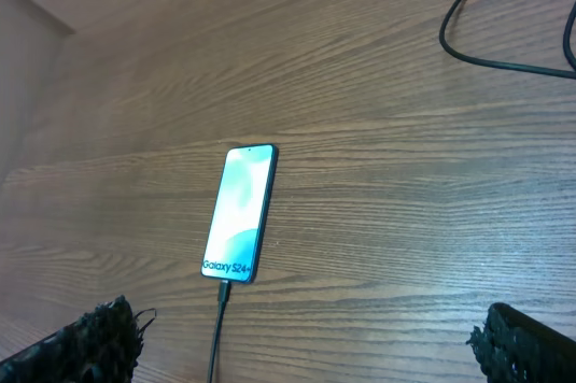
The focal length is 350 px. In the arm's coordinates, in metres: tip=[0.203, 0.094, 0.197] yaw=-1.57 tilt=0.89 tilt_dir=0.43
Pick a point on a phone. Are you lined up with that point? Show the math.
Phone: at (239, 216)
Where the gripper would land if lowered vertically: (441, 322)
Gap right in the image ≈ -0.206 m
Gap up in the image ≈ 0.112 m
Image right, in the arm's axes = (cos(yaw), sin(yaw)) = (cos(-1.57), sin(-1.57)) = (0.001, -1.000)
Image up, in the arm's axes = (-sin(yaw), cos(yaw)) = (1.000, 0.001)
Move = gap right × image right + gap up × image up = -0.206 × (0.001, -1.000) + 0.112 × (1.000, 0.001) = (0.112, 0.206) m
Target = tip + move = (0.203, 0.094) + (0.112, 0.206) = (0.315, 0.300) m
Length of the move = √(0.112² + 0.206²) = 0.234 m
Lined up (within 0.02 m)? 0.234 ≥ 0.02, so no
